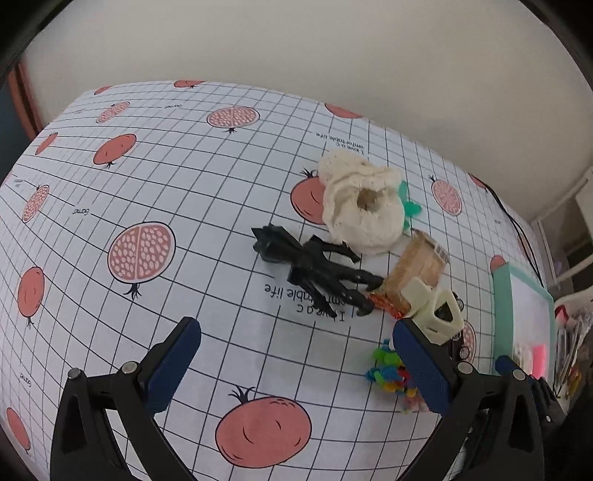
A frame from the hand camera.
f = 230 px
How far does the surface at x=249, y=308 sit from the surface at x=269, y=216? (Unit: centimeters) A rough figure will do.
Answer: About 8 centimeters.
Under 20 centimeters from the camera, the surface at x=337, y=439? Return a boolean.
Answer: True
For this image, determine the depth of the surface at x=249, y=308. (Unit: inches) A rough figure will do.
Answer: About 7 inches.
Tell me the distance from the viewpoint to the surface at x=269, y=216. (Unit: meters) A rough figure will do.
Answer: About 0.20 meters.
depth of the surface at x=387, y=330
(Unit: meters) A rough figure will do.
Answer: About 0.18 meters.
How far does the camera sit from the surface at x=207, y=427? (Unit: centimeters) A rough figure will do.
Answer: About 12 centimeters.
